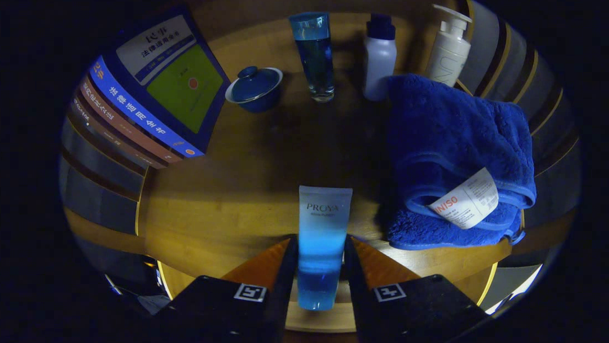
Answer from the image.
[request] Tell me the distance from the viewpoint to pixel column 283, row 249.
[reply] 12.9 cm
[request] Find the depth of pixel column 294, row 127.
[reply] 22.6 cm
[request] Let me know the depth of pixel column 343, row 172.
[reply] 18.9 cm
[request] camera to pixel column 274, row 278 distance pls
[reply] 8.3 cm
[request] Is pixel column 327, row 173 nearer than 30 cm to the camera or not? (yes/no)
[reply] yes
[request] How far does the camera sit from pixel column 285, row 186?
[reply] 19.6 cm
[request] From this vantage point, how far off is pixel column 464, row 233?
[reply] 9.3 cm
